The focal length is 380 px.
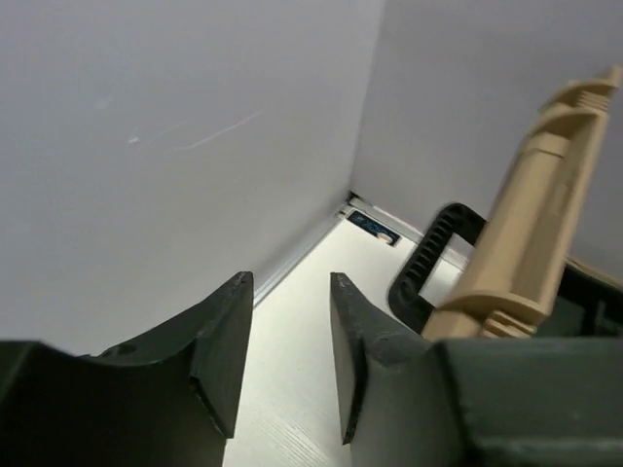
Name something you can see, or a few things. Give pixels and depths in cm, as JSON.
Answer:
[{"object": "lid", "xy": [531, 215], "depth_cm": 24.9}]

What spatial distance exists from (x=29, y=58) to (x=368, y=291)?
21.87 inches

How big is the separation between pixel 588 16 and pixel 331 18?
279 millimetres

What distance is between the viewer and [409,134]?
645 mm

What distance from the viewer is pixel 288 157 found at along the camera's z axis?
1.783 feet

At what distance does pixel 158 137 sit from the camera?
13.54 inches

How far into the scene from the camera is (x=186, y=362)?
0.227 feet

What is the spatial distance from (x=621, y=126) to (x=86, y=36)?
0.56 meters

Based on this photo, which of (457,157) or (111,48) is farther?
(457,157)

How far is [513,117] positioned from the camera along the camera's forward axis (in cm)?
52.2

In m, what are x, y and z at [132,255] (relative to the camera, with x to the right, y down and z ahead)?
(-0.178, 0.019, 0.395)

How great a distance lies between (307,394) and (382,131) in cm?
45.4

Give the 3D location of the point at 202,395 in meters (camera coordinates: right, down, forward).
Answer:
(-0.021, 0.033, 0.079)

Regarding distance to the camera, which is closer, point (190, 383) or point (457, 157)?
point (190, 383)

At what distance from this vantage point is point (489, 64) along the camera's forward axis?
501mm

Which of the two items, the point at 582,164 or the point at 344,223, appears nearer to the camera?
the point at 582,164

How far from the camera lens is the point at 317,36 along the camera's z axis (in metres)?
0.45

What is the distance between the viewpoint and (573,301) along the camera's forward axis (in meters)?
0.52
